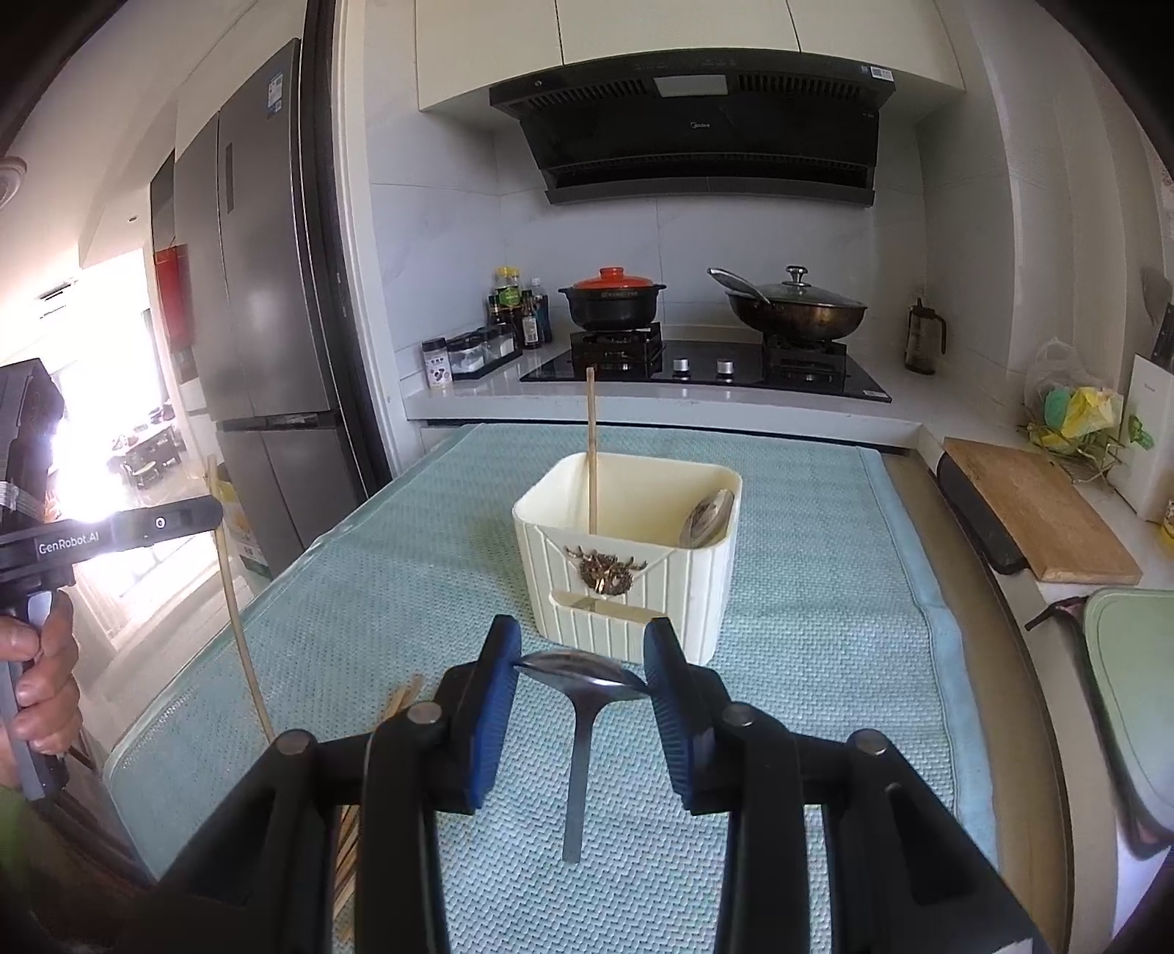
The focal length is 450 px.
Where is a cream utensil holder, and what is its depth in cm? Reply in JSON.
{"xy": [637, 568], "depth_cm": 29.7}
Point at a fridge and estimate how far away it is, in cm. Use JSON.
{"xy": [275, 343], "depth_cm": 91.3}
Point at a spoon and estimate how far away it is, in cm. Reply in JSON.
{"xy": [593, 680], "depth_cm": 10.4}
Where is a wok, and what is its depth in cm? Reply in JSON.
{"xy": [800, 312], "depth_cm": 73.7}
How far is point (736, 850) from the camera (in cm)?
4.5
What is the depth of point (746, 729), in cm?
6.9
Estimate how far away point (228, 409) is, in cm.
114.7
